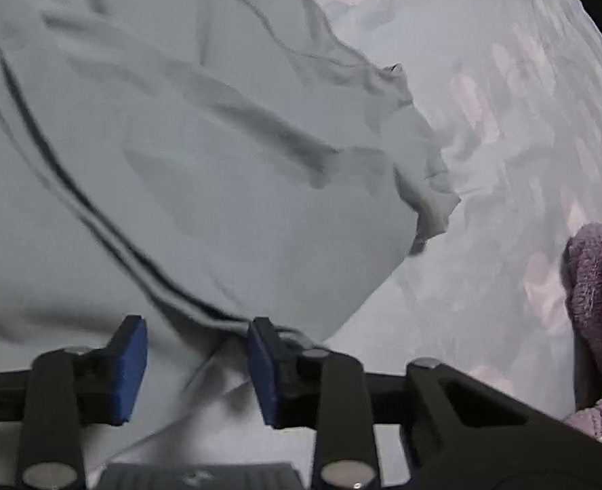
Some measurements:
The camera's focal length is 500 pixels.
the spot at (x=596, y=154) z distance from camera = 0.654 m.
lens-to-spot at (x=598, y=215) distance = 0.565 m.
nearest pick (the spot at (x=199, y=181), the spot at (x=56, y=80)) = The spot at (x=56, y=80).
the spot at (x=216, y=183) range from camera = 0.234 m.
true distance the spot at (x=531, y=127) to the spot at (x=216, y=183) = 0.422 m.
